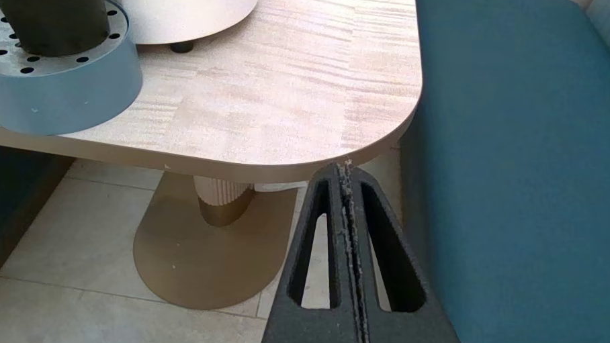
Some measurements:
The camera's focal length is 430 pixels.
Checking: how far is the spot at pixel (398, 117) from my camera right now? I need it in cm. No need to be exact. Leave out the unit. 37
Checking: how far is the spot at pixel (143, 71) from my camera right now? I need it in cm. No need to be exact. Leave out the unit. 38
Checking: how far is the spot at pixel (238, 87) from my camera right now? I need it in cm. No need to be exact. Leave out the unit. 37
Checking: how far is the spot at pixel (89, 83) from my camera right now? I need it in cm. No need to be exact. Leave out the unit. 30
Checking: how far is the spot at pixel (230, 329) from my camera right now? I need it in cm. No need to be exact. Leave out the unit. 96
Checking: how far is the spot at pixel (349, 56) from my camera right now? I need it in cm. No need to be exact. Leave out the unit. 42
